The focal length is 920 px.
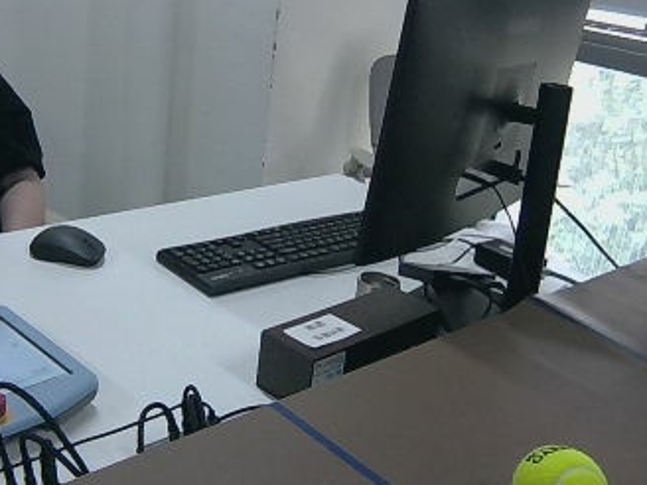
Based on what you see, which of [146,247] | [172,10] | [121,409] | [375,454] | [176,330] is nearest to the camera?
[375,454]

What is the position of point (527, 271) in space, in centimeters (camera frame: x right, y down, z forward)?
(26.2, 3.6, 119.0)

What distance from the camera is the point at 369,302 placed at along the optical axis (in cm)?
111.9

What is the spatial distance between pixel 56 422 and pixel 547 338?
51.5 centimetres

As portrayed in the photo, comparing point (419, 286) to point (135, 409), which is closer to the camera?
point (135, 409)

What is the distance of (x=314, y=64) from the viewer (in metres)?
2.37

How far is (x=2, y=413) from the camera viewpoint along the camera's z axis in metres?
0.86

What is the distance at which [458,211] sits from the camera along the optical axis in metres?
1.17

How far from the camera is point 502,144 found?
1210mm

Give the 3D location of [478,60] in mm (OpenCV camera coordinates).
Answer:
(182, -215, 1072)

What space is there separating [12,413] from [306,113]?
5.350ft

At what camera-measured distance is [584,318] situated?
1064 mm

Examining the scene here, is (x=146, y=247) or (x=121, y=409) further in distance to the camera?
(x=146, y=247)

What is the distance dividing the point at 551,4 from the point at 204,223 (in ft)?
2.09

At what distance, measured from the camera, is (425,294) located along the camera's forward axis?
3.971ft

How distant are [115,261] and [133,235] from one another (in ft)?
0.33

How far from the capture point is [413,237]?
1094 millimetres

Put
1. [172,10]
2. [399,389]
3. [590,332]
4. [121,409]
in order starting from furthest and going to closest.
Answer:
1. [172,10]
2. [590,332]
3. [121,409]
4. [399,389]

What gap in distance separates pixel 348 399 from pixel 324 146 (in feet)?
5.60

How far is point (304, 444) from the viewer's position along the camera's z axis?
29.85 inches

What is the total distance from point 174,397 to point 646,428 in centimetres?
47.3

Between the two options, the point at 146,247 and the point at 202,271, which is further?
the point at 146,247

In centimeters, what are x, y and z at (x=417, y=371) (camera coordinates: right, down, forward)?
(9.0, 12.5, 90.0)
